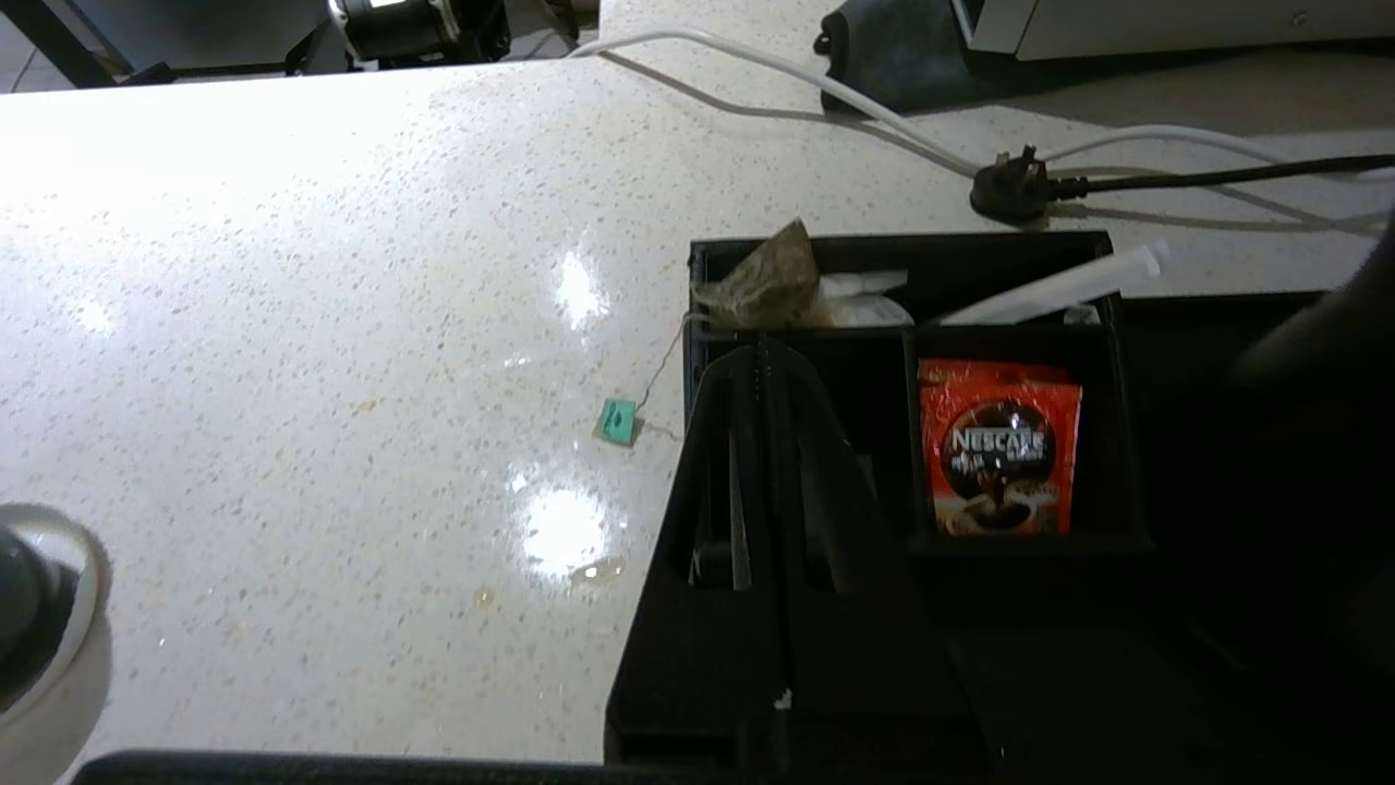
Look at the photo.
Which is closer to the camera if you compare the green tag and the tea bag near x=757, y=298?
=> tea bag
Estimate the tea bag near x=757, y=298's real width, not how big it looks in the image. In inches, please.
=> 1.2
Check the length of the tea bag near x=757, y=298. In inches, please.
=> 1.7
